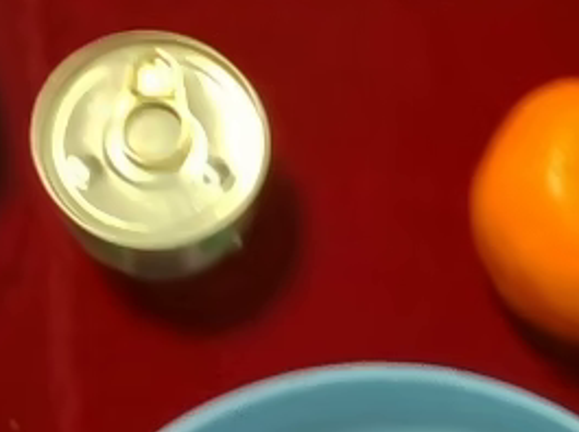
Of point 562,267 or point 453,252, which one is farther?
point 453,252

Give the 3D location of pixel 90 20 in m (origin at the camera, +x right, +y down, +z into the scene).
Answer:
(-0.064, -0.063, 0.432)

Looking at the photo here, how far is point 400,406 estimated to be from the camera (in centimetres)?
37.5

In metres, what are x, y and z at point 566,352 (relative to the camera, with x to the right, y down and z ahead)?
(0.085, 0.042, 0.403)

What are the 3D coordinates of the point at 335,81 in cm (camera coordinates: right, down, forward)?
(1.5, -4.3, 43.1)

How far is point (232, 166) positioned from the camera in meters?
0.381

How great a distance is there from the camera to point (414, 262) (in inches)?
16.16

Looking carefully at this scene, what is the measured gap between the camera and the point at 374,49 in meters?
0.436

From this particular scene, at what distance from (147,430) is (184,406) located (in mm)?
13

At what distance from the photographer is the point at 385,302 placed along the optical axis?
40.5 centimetres

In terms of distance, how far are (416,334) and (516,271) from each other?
4.2 centimetres

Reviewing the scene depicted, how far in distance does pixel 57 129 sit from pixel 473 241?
13.1cm

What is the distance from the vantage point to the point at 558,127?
0.374m

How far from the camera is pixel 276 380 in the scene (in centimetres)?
39.4

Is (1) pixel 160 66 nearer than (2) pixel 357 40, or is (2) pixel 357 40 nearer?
(1) pixel 160 66

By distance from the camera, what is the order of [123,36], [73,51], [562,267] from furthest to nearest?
[73,51], [123,36], [562,267]

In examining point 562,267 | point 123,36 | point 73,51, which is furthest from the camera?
point 73,51

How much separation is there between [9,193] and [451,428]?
0.151m

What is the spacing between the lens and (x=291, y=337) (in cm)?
39.9

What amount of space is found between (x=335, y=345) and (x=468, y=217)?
0.198 feet

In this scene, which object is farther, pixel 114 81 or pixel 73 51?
pixel 73 51

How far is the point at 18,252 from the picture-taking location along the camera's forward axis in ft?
1.321

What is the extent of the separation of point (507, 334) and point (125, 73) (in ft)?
0.456
